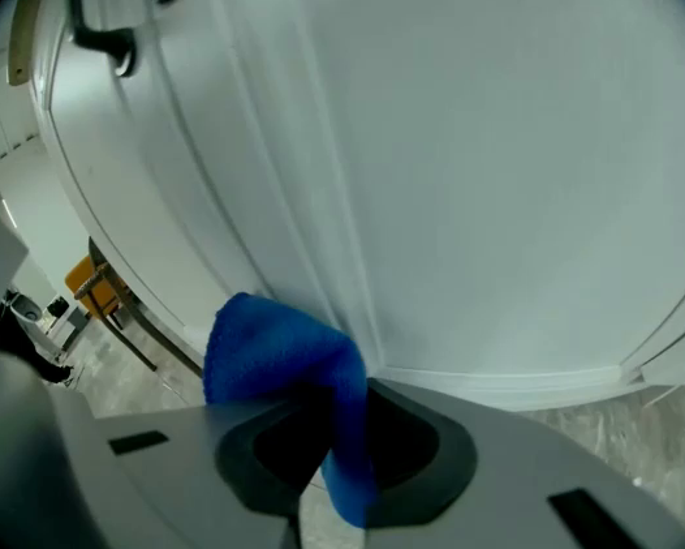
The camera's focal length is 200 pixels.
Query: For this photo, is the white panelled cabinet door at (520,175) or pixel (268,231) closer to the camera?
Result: The white panelled cabinet door at (520,175)
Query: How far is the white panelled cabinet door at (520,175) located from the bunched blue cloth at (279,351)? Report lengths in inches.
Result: 4.4 in
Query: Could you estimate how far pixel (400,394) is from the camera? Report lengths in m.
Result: 0.073 m
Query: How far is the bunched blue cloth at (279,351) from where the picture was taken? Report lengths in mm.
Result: 80 mm
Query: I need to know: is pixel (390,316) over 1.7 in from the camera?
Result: Yes
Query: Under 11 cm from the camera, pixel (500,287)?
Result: Yes
